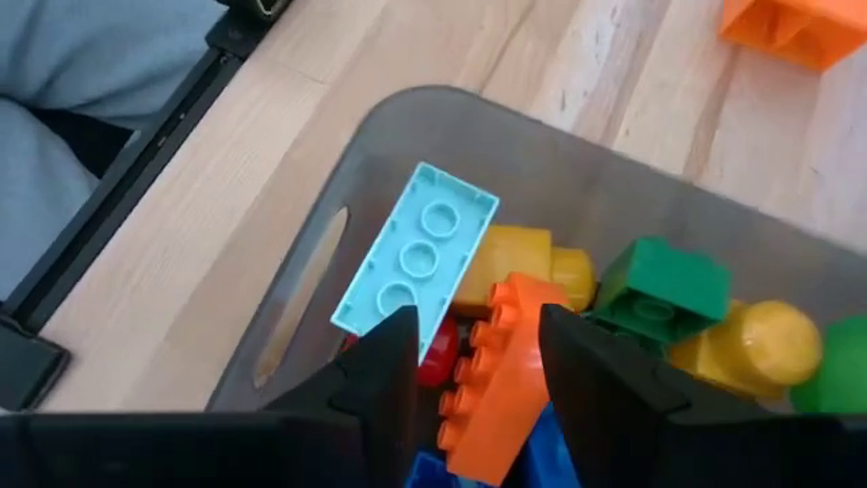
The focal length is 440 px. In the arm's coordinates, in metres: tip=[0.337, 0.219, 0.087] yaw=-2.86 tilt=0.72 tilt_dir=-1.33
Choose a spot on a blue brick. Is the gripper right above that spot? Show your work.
Blue brick: pixel (426, 244)
Spot straight below the gripper: (462, 346)
Error right in the picture ≈ -0.014 m
Error up in the picture ≈ 0.032 m
Picture right, in the arm's axes = (cos(yaw), sin(yaw)) = (cos(-2.86), sin(-2.86)) = (-0.961, -0.278)
Picture up, in the arm's axes = (-sin(yaw), cos(yaw)) = (0.278, -0.961)
Move = error right × picture right + error up × picture up = -0.014 × (-0.961, -0.278) + 0.032 × (0.278, -0.961) = (0.022, -0.027) m
Target = tip + move = (0.337, 0.219) + (0.022, -0.027) = (0.359, 0.192) m
Distance to move = √(0.022² + (-0.027)²) = 0.035 m
Lined up (within 0.02 m)? 0.035 ≥ 0.02, so no
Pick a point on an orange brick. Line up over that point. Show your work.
Orange brick: pixel (492, 411)
Spot straight below the gripper: (462, 346)
Error right in the picture ≈ 0.007 m
Error up in the picture ≈ -0.021 m
Picture right, in the arm's axes = (cos(yaw), sin(yaw)) = (cos(-2.86), sin(-2.86)) = (-0.961, -0.278)
Picture up, in the arm's axes = (-sin(yaw), cos(yaw)) = (0.278, -0.961)
Move = error right × picture right + error up × picture up = 0.007 × (-0.961, -0.278) + (-0.021) × (0.278, -0.961) = (-0.013, 0.018) m
Target = tip + move = (0.337, 0.219) + (-0.013, 0.018) = (0.324, 0.237) m
Distance to move = √((-0.013)² + 0.018²) = 0.022 m
Lined up before the move (within 0.02 m)? 0.022 ≥ 0.02, so no
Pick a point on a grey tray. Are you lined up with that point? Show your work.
Grey tray: pixel (573, 190)
Spot straight below the gripper: (462, 346)
Error right in the picture ≈ 0.034 m
Error up in the picture ≈ 0.046 m
Picture right, in the arm's axes = (cos(yaw), sin(yaw)) = (cos(-2.86), sin(-2.86)) = (-0.961, -0.278)
Picture up, in the arm's axes = (-sin(yaw), cos(yaw)) = (0.278, -0.961)
Move = error right × picture right + error up × picture up = 0.034 × (-0.961, -0.278) + 0.046 × (0.278, -0.961) = (-0.020, -0.054) m
Target = tip + move = (0.337, 0.219) + (-0.020, -0.054) = (0.317, 0.165) m
Distance to move = √((-0.020)² + (-0.054)²) = 0.058 m
Lined up (within 0.02 m)? 0.058 ≥ 0.02, so no
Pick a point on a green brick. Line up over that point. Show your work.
Green brick: pixel (664, 289)
Spot straight below the gripper: (462, 346)
Error right in the picture ≈ 0.063 m
Error up in the picture ≈ 0.015 m
Picture right, in the arm's axes = (cos(yaw), sin(yaw)) = (cos(-2.86), sin(-2.86)) = (-0.961, -0.278)
Picture up, in the arm's axes = (-sin(yaw), cos(yaw)) = (0.278, -0.961)
Move = error right × picture right + error up × picture up = 0.063 × (-0.961, -0.278) + 0.015 × (0.278, -0.961) = (-0.056, -0.032) m
Target = tip + move = (0.337, 0.219) + (-0.056, -0.032) = (0.281, 0.187) m
Distance to move = √((-0.056)² + (-0.032)²) = 0.064 m
Lined up before the move (within 0.02 m)? 0.064 ≥ 0.02, so no
